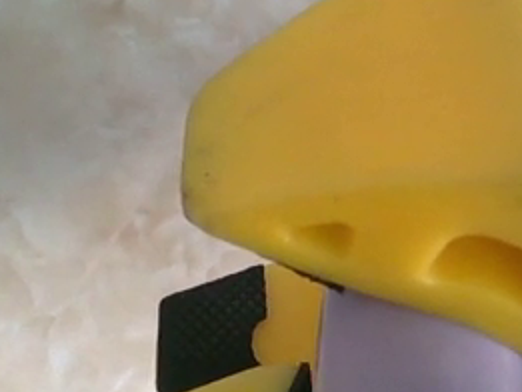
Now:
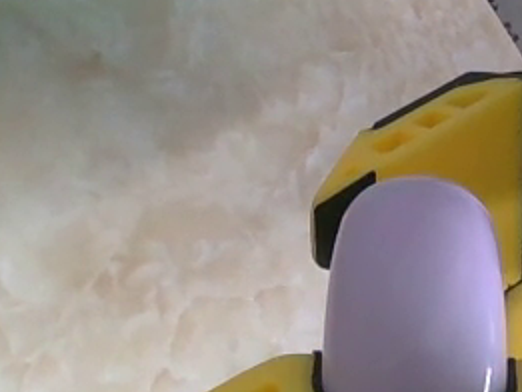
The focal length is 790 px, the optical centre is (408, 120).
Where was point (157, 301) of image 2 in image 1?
[184, 255]
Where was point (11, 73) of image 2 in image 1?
[31, 15]
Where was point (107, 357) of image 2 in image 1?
[133, 311]
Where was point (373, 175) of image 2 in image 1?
hidden
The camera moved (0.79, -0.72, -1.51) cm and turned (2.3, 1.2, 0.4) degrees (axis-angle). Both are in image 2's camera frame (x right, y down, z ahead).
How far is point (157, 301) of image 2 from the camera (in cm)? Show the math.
Match in image 1: (184, 255)
Lens distortion: small
Corrected for the turn = (184, 255) rotated by (-2.3, -1.2, -0.4) degrees = (165, 290)
Shift in y = 290 - 301 = -11 px
Pixels from centre = 290 - 120 = 170 px
Depth = (focal length * move down - pixels from centre * move ahead) / shift = (790 * (-0.72) - 170 * (-1.51)) / (-11) = (-568.8 - (-256.7)) / (-11) = -312.1 / (-11) = 28.4 cm
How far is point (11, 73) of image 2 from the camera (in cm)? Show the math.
Match in image 1: (31, 15)
Lens distortion: small
Corrected for the turn = (31, 15) rotated by (-2.3, -1.2, -0.4) degrees = (12, 49)
Shift in y = 49 - 73 = -24 px
Pixels from centre = 49 - 120 = -71 px
Depth = (focal length * move down - pixels from centre * move ahead) / shift = (790 * (-0.72) - (-71) * (-1.51)) / (-24) = (-568.8 - 107.21) / (-24) = -676.01 / (-24) = 28.2 cm
